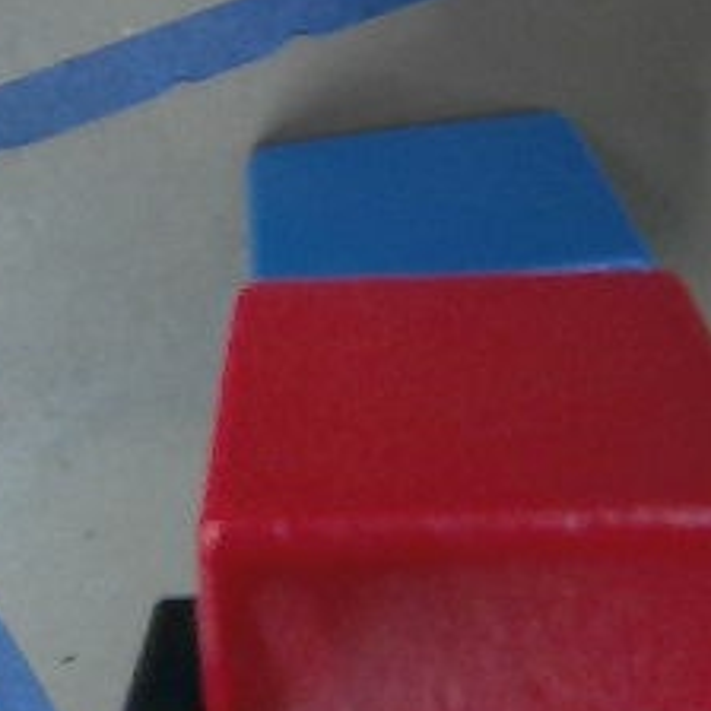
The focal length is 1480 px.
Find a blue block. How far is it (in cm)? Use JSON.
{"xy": [439, 201], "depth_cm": 19.5}
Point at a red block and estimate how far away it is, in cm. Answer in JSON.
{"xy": [487, 591], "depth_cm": 11.8}
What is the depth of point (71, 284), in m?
0.224
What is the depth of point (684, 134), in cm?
22.3
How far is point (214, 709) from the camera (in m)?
0.124
